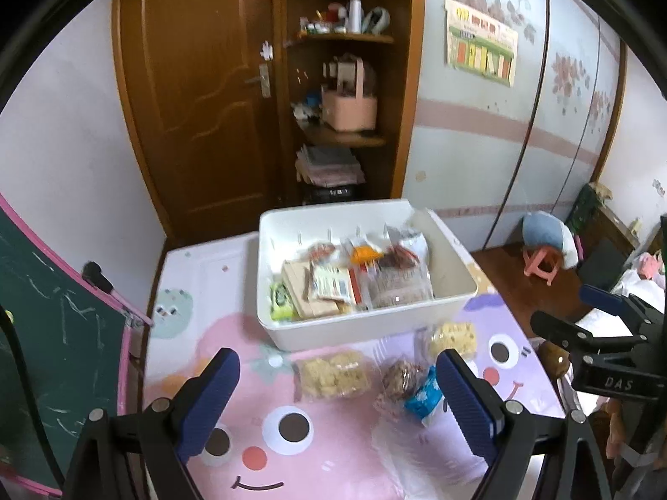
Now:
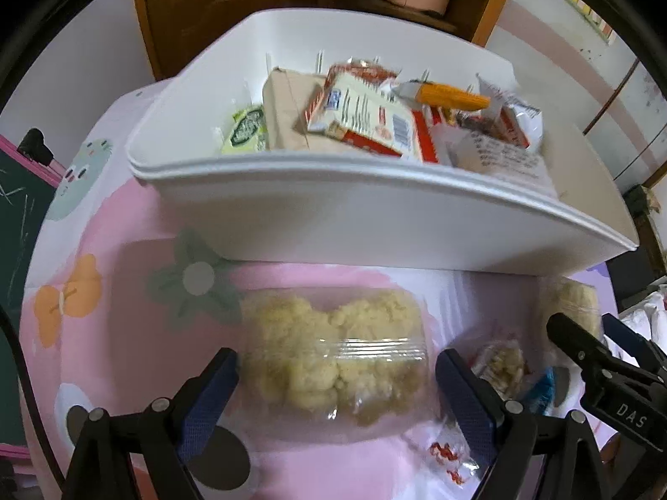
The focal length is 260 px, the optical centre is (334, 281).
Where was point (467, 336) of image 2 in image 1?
[387, 361]
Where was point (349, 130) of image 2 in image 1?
[323, 297]
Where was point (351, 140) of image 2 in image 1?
[324, 300]
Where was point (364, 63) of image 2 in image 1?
[322, 246]
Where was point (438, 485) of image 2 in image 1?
[392, 425]
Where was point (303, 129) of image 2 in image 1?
[306, 299]
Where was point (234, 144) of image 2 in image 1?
[278, 304]
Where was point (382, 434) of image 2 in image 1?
[359, 404]
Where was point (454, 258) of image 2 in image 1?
[372, 333]
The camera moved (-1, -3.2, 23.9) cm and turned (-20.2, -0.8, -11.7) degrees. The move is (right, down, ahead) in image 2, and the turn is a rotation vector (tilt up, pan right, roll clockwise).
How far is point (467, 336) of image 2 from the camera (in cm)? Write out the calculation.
Match in image 1: (387, 361)
Lens distortion: too large to triangulate
Estimated depth ≈ 14.2 cm
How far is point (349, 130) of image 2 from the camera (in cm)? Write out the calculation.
Match in image 1: (323, 297)
Lens distortion: too large to triangulate
Estimated depth ≈ 11.5 cm
